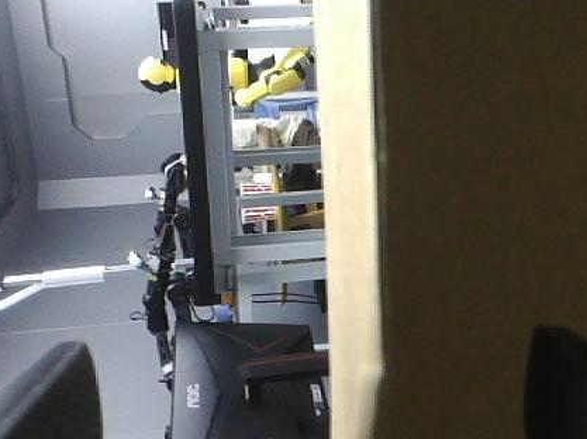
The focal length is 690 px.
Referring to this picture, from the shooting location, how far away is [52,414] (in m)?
0.101

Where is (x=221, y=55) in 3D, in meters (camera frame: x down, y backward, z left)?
(-0.437, -1.845, 0.191)

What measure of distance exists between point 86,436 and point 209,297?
6.744 feet

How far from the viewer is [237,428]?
175.8 cm

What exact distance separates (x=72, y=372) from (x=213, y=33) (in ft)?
5.790

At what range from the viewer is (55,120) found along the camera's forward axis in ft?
20.137

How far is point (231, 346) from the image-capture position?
202.7 cm

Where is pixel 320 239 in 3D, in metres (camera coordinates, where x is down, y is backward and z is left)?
(0.067, -2.289, -0.088)

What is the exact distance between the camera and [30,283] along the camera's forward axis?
276.0 cm

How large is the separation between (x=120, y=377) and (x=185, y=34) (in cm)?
321.8

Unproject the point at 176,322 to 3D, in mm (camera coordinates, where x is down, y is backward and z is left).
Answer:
(321, -2179, 362)

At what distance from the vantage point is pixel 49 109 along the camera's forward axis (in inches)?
239.84

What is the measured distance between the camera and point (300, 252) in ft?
7.411

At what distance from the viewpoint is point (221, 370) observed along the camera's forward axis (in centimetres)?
193.7

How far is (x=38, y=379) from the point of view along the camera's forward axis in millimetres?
101

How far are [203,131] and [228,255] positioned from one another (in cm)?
41.2
